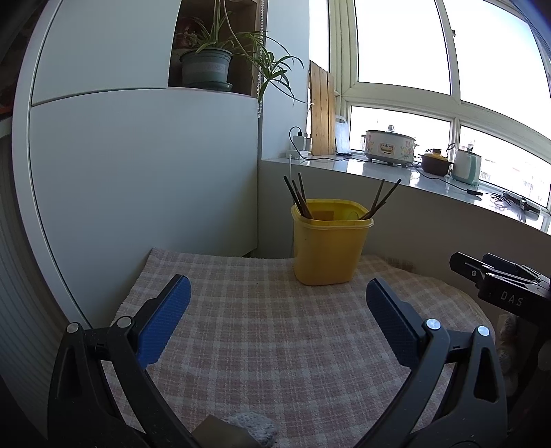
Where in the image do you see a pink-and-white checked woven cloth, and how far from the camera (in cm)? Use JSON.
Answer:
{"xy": [275, 344], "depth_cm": 26.3}

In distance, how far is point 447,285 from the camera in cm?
34.6

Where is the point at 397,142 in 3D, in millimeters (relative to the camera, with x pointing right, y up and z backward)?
(539, 333, -792)

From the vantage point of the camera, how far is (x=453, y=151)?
0.755 m

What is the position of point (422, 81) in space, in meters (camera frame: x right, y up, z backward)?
(0.822, 0.764, -0.795)

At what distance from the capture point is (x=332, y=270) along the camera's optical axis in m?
0.375

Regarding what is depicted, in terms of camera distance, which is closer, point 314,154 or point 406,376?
point 406,376

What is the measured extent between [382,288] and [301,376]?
0.695 ft

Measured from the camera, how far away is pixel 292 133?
74.4 centimetres

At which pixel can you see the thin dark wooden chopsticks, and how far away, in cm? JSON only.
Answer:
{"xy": [301, 199], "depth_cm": 31.9}

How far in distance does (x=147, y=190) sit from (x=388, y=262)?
607 mm

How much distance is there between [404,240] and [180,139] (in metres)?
0.593

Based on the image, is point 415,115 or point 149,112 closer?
point 149,112

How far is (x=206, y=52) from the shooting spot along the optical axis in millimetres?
400

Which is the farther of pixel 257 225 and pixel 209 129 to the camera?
pixel 257 225

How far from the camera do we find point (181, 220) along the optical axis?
0.488m

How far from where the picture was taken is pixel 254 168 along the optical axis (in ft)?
2.168

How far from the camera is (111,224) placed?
13.23 inches

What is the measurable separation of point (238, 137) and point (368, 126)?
92.3cm

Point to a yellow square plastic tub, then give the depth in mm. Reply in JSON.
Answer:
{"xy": [327, 244], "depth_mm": 346}
